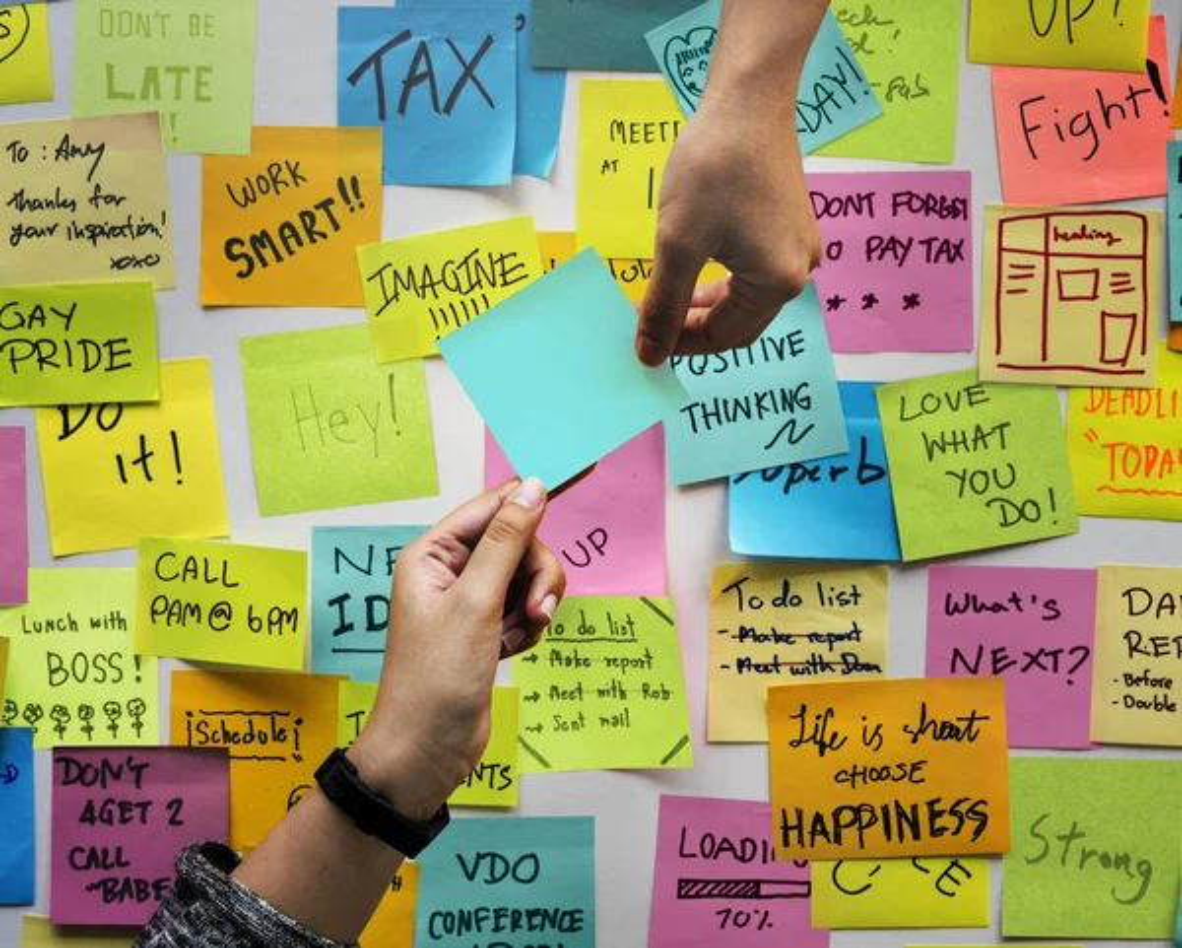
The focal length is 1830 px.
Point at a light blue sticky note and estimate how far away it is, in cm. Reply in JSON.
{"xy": [562, 371], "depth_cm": 70.1}
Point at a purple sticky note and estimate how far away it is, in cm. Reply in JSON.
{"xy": [1019, 643], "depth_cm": 81.9}
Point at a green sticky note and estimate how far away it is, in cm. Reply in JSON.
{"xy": [976, 464], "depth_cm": 80.8}
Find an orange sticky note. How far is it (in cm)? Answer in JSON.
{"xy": [889, 769], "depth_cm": 81.8}
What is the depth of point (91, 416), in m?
0.81
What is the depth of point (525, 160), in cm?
79.8
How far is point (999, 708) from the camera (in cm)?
81.9
